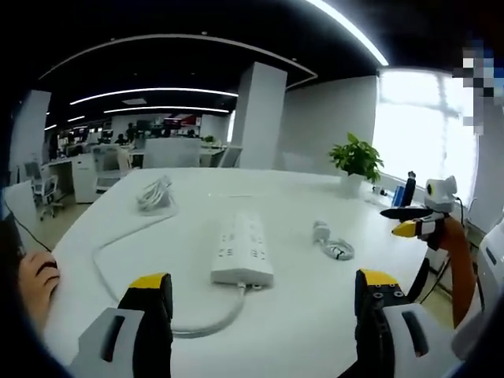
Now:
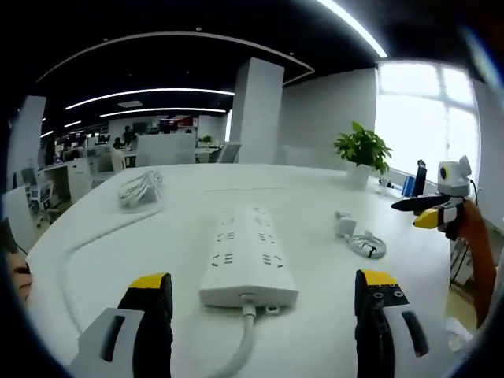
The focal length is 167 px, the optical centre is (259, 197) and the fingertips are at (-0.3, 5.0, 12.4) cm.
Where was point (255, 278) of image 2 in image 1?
[246, 264]
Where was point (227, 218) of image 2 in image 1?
[229, 222]
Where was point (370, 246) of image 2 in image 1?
[339, 250]
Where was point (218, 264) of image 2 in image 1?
[222, 256]
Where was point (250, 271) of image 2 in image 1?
[243, 260]
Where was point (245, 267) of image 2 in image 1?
[240, 257]
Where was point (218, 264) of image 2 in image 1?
[223, 255]
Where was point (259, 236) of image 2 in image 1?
[251, 237]
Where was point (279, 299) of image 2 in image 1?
[261, 279]
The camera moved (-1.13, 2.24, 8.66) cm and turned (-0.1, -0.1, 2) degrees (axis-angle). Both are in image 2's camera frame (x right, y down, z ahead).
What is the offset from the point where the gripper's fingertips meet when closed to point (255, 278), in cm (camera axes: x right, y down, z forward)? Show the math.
In image 1: (246, 264)
Lens distortion: too large to triangulate
Depth ≈ 13.5 cm
Right of the camera ≈ -0.4 cm
Down from the camera ≈ 7.1 cm
Offset = (right, down, depth) - fingertips = (-0.4, 7.1, 13.5) - (-0.3, 5.0, 12.4) = (-0.1, 2.1, 1.1) cm
Between the fingers? no
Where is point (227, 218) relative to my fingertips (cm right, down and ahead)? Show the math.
In image 1: (229, 222)
Lens distortion: small
Without the rotation = (229, 222) rotated by (0.1, 0.1, -2) degrees = (230, 223)
Shift in y = 223 - 218 = 5 px, too small to triangulate
Depth ≈ 26.0 cm
Right of the camera = (x - centre x) × depth / focal length = (227 - 259) × 26.0 / 167 = -5.0 cm
Down from the camera = (y - centre y) × depth / focal length = (218 - 197) × 26.0 / 167 = 3.3 cm
Offset = (right, down, depth) - fingertips = (-5.0, 3.3, 26.0) - (-0.3, 5.0, 12.4) = (-4.7, -1.7, 13.6) cm
Between the fingers? no
